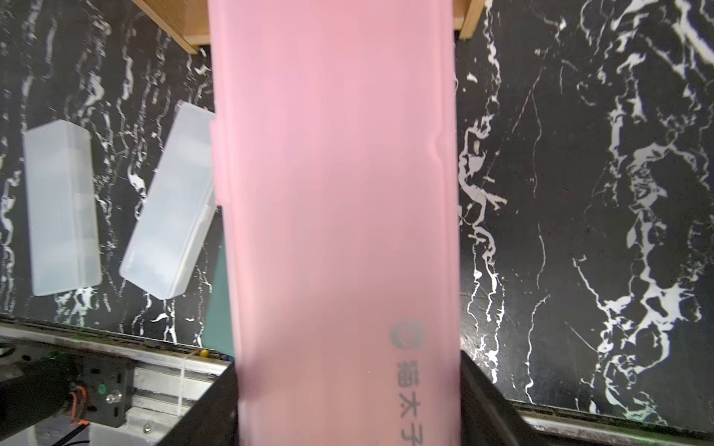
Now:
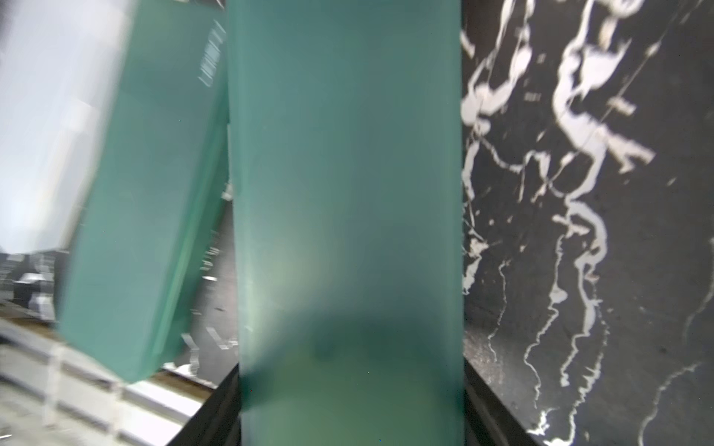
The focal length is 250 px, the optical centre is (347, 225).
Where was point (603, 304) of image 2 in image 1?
[499, 275]
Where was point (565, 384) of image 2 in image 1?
[489, 320]
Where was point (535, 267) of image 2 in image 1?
[464, 262]
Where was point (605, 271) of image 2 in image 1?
[496, 258]
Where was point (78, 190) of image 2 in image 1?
[195, 255]
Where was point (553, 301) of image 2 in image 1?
[476, 278]
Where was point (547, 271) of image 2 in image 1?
[470, 263]
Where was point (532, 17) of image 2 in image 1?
hidden
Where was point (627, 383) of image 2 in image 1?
[517, 313]
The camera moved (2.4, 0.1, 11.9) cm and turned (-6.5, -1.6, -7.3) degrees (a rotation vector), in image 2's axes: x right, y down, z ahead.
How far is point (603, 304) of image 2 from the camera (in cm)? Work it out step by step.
Same point in image 1: (499, 275)
Lens distortion: small
Without the rotation = (499, 275) rotated by (6.5, 1.6, 7.3) degrees = (500, 266)
Disparity in x = 500 - 603 = -103 px
Pixels from centre = 500 - 347 = 153 px
Depth = (focal length × move right - pixels from centre × move ahead) / disparity = (250 × 2.4 - 153 × 11.9) / (-103) = (600 - 1820.7) / (-103) = -1220.7 / (-103) = 11.9 cm
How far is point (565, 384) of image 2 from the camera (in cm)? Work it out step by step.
Same point in image 1: (489, 320)
Lens distortion: small, but non-square pixels can throw off triangulation
Estimated depth ≈ 12.2 cm
